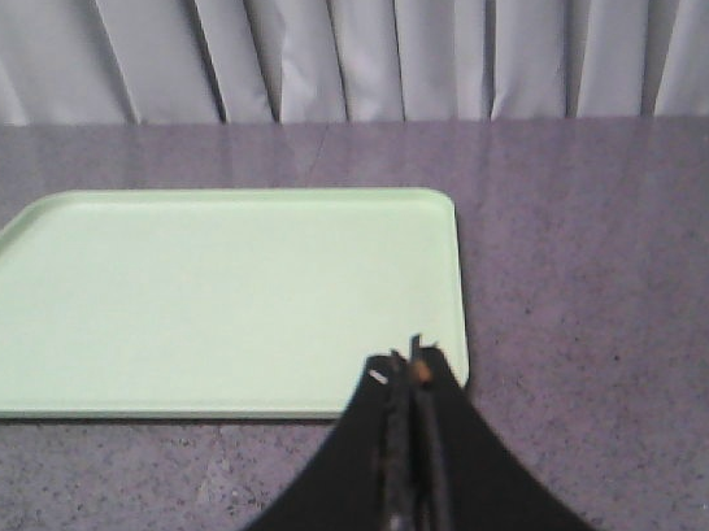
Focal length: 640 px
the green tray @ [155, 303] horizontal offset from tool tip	left: 6.9 inches
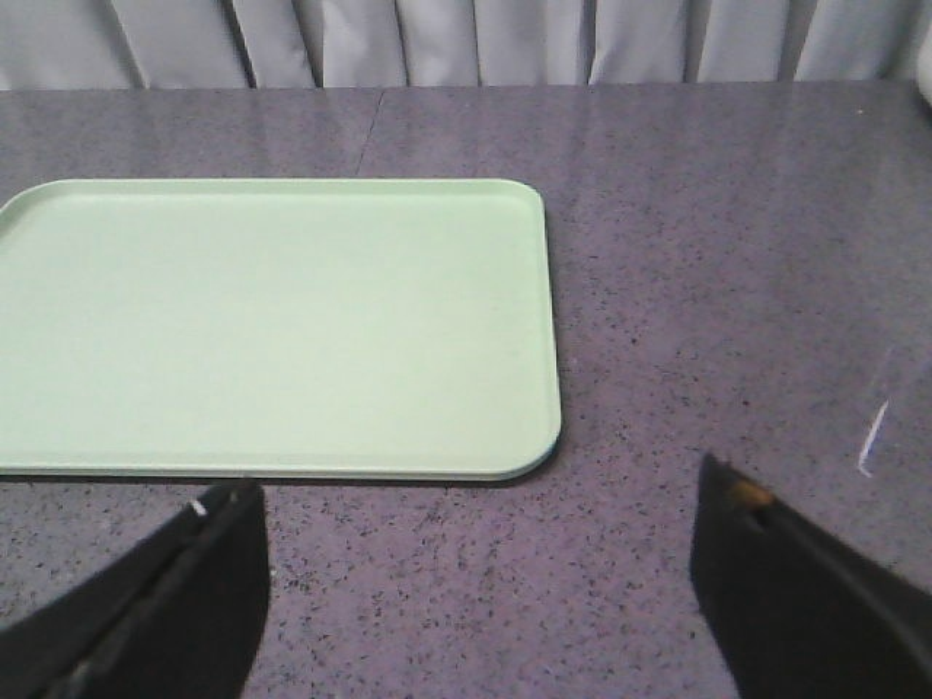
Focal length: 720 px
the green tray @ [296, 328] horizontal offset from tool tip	left: 3.9 inches
